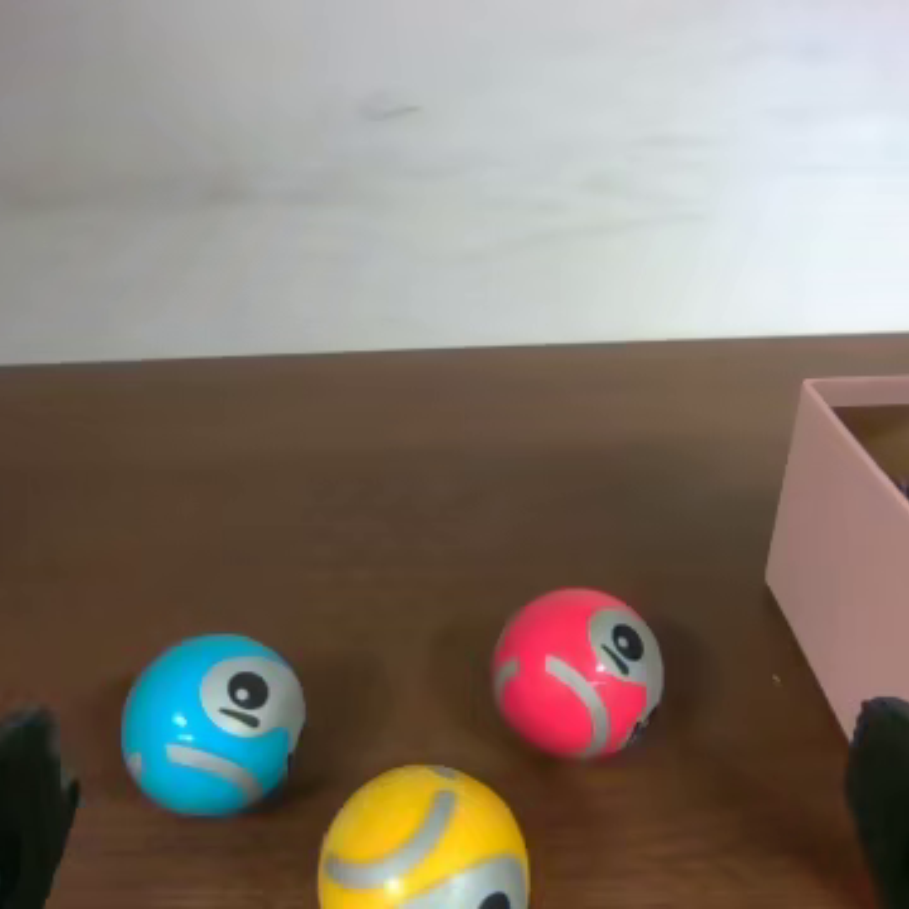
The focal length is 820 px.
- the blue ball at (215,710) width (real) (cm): 5
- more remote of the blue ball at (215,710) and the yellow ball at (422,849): blue ball
